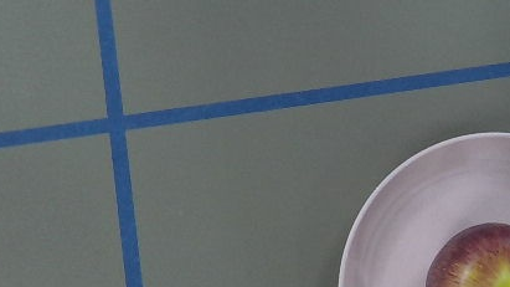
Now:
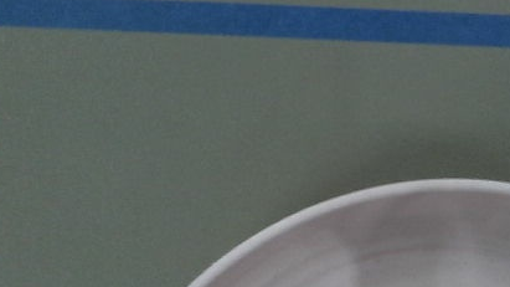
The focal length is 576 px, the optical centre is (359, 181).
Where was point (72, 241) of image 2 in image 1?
[298, 202]
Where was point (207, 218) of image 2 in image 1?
[359, 180]
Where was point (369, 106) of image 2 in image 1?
[422, 116]
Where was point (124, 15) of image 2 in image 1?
[305, 95]
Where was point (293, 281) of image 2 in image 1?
[408, 196]
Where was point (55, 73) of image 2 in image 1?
[277, 127]
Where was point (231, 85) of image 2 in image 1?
[359, 117]
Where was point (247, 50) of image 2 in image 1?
[363, 101]
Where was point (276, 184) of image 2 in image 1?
[388, 159]
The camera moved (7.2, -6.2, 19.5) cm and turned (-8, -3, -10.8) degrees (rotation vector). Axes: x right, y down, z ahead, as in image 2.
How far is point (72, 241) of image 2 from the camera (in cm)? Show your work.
Same point in image 1: (298, 202)
Lens distortion: small
Without the rotation = (298, 202) rotated by (8, 3, 10.8) degrees = (333, 113)
Disparity in x = 333 - 72 = 261 px
Pixels from centre = 333 - 359 = -26 px
Depth = (focal length × move right - pixels from centre × move ahead) / disparity = (576 × 7.2 - (-26) × 19.5) / 261 = (4147.2 - (-507)) / 261 = 4654.2 / 261 = 17.8 cm
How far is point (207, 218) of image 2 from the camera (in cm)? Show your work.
Same point in image 1: (359, 180)
Lens distortion: small
Without the rotation = (359, 180) rotated by (8, 3, 10.8) degrees = (397, 102)
Disparity in x = 397 - 207 = 190 px
Pixels from centre = 397 - 359 = 38 px
Depth = (focal length × move right - pixels from centre × move ahead) / disparity = (576 × 7.2 - 38 × 19.5) / 190 = (4147.2 - 741) / 190 = 3406.2 / 190 = 17.9 cm
